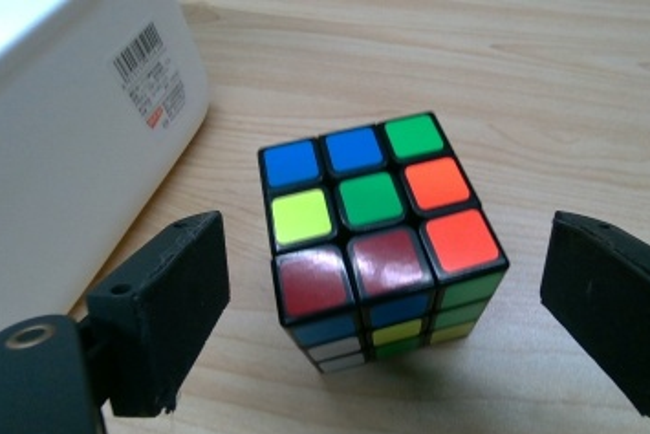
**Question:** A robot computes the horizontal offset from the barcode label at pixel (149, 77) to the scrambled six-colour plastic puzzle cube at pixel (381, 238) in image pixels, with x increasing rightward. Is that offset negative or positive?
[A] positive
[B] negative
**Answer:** [A]

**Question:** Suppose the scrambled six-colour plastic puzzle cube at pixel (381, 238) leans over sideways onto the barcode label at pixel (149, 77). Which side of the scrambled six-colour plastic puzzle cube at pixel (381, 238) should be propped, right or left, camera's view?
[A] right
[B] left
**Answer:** [B]

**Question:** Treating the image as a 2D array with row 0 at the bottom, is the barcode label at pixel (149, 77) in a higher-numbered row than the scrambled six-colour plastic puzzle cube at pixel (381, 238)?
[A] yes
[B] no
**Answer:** [A]

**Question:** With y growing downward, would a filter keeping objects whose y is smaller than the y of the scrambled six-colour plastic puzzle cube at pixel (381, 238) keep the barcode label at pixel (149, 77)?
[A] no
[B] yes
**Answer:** [B]

